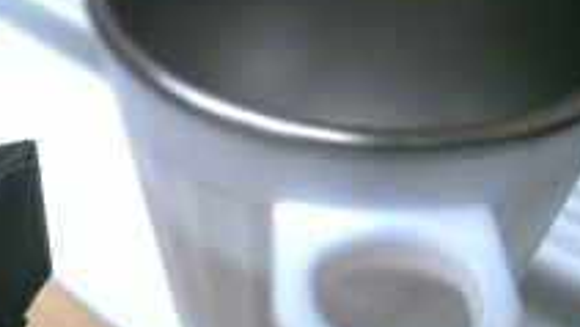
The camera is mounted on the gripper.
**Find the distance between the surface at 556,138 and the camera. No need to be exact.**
Looks like 3 inches.

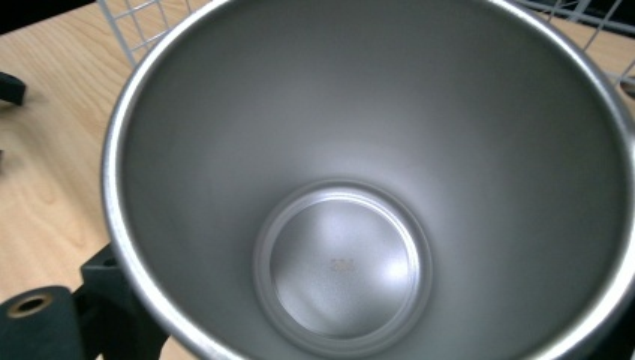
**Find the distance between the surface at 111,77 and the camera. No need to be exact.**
Looks like 12 inches.

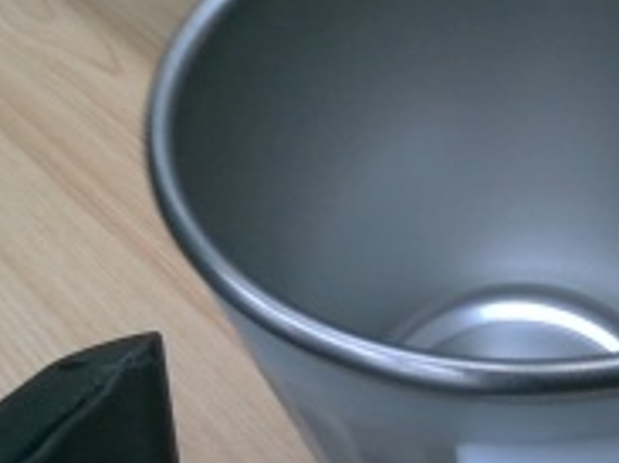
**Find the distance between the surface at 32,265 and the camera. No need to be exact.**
Looks like 9 inches.

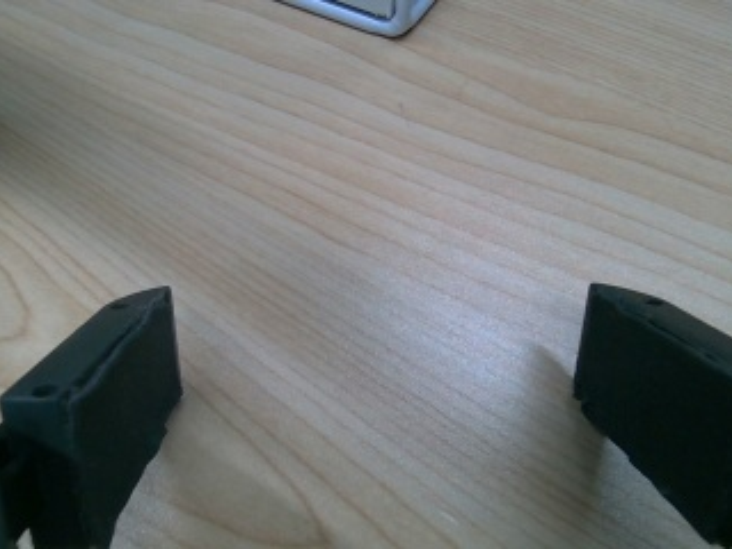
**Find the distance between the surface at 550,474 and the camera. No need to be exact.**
Looks like 4 inches.

